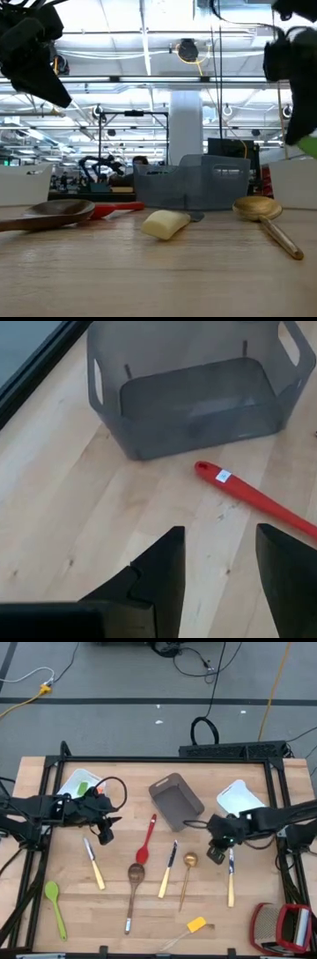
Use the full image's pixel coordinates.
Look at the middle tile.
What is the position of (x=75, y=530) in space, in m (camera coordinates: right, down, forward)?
(-0.076, 0.047, 0.295)

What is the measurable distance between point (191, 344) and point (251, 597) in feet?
0.91

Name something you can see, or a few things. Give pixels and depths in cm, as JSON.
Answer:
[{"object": "red spoon", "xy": [301, 521], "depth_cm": 24.8}]

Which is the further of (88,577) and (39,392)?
(39,392)

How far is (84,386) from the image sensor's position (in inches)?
15.41

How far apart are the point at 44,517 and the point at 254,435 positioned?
8.81 inches

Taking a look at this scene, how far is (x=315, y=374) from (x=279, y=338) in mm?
71

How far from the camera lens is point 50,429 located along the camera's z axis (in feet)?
1.20

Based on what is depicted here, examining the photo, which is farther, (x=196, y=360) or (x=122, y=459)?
(x=196, y=360)

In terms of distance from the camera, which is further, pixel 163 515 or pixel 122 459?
pixel 122 459

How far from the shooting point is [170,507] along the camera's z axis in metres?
0.29

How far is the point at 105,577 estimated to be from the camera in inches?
10.53

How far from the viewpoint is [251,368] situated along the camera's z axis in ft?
1.18

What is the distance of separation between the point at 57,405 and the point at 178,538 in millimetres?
333

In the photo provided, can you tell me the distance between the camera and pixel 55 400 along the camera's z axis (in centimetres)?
38.8

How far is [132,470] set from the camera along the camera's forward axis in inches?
12.51

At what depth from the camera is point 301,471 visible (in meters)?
0.28

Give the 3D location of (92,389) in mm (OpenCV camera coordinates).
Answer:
(-55, -77, 269)
